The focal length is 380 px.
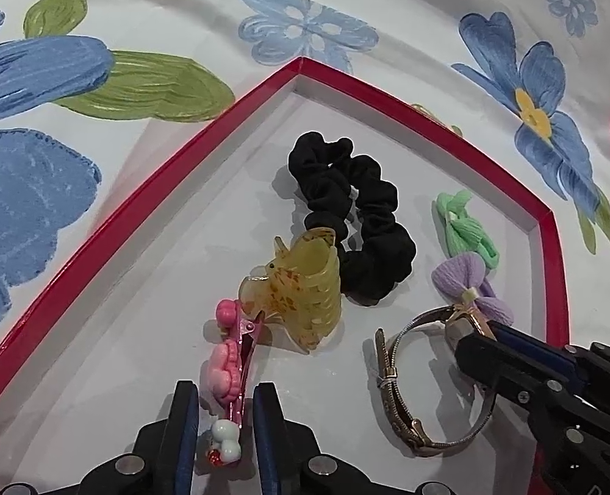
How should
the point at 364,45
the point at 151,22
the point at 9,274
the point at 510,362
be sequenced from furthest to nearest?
the point at 364,45 → the point at 151,22 → the point at 510,362 → the point at 9,274

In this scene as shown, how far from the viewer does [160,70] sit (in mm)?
201

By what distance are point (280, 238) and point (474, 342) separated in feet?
0.31

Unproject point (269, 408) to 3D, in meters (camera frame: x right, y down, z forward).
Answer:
(-0.009, 0.044, 0.097)

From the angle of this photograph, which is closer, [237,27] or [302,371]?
[302,371]

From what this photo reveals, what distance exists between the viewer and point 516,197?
248 millimetres

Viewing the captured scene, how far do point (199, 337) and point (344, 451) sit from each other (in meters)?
0.07

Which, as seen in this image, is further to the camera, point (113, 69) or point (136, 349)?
point (113, 69)

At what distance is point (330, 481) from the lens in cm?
6.8

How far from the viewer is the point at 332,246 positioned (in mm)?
135

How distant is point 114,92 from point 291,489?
20.1cm

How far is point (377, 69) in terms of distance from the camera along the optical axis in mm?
285

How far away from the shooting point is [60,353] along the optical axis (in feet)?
0.35

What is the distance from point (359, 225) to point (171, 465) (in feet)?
0.45

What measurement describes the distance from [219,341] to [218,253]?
0.129 feet

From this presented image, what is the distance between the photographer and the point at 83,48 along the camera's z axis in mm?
185

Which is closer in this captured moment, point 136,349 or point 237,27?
point 136,349

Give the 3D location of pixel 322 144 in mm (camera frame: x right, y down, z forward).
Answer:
(10, -53, 190)

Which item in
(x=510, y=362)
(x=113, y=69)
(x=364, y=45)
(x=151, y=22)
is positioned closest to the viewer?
(x=510, y=362)

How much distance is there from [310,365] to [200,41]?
0.738 ft

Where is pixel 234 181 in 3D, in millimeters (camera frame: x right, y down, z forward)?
(-34, -32, 181)

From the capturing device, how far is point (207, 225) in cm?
16.1

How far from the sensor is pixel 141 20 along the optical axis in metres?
0.22
